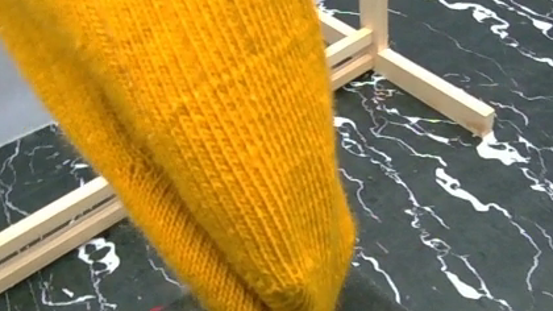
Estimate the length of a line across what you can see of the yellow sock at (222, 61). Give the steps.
True span ≈ 3.4 cm
Opposite edges: (83, 152), (312, 4)
Span in pixels = √((312 − 83)² + (152 − 4)²) = 273 px
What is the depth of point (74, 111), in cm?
6.9
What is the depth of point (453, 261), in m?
0.386
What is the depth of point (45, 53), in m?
0.066
